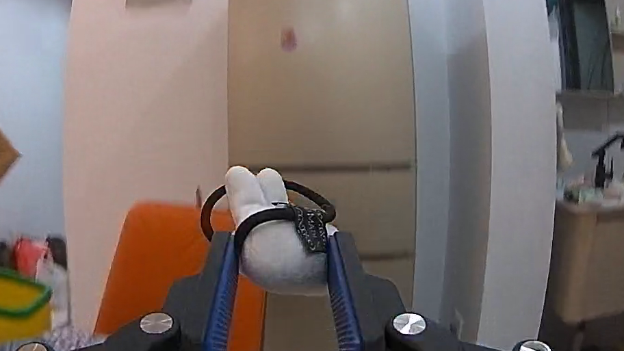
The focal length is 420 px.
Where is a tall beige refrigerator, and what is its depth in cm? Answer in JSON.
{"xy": [321, 79], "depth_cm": 112.6}
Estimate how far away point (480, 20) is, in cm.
118.9
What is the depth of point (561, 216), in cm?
115.6
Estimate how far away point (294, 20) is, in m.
1.140
